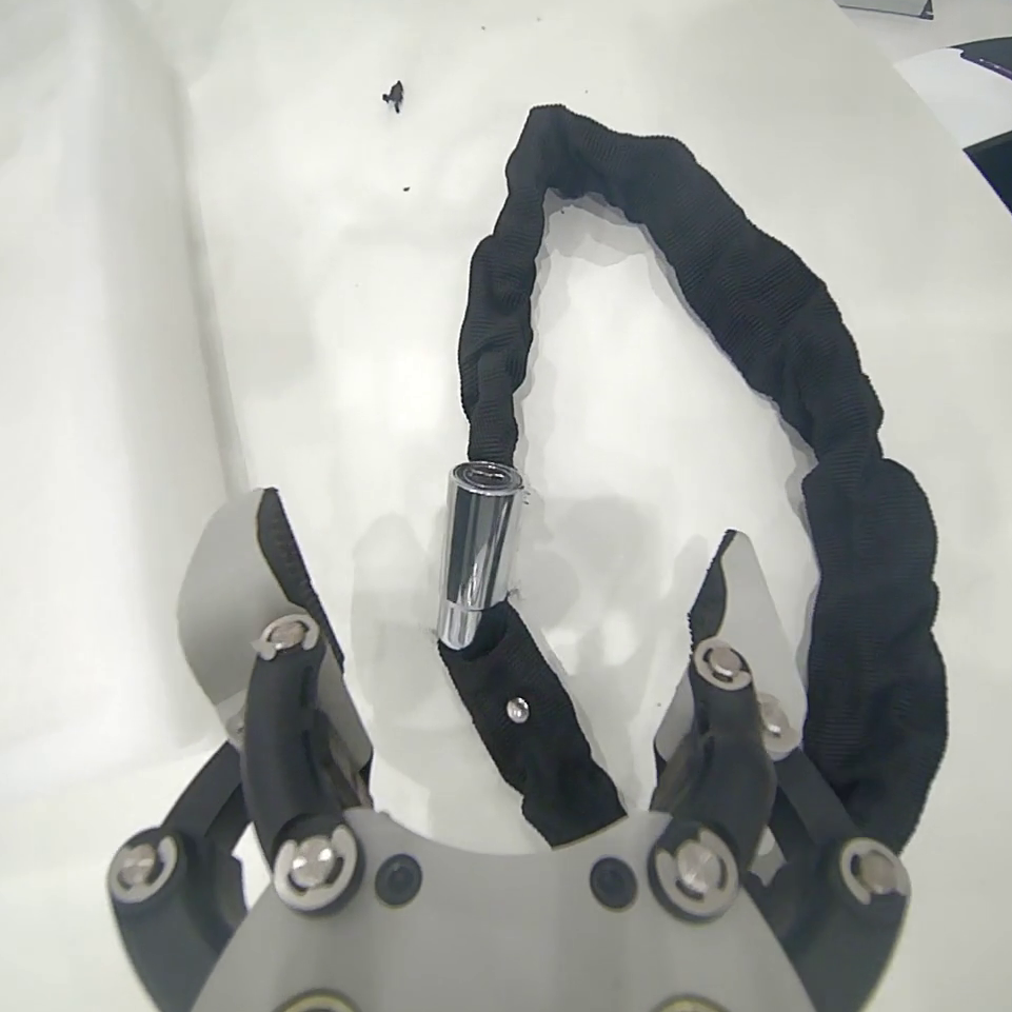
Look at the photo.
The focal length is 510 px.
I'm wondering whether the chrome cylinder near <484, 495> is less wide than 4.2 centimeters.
yes

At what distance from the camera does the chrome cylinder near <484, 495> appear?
115 millimeters

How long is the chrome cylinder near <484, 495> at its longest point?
46 millimeters

